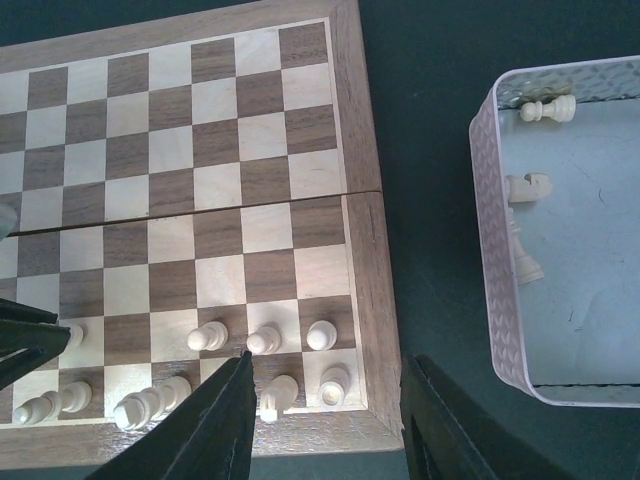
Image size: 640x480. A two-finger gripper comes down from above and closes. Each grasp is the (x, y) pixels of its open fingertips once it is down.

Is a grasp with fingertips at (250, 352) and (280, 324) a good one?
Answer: Yes

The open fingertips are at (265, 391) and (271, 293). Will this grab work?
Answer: No

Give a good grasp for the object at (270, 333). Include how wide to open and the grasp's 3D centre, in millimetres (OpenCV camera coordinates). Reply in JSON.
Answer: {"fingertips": [[244, 334], [288, 345]], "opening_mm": 26, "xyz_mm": [-27, 55, 218]}

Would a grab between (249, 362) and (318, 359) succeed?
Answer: No

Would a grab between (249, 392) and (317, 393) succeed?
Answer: Yes

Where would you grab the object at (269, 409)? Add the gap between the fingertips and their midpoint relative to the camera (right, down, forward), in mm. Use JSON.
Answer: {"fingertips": [[254, 398], [313, 386]], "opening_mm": 33, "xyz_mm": [-17, 81, 209]}

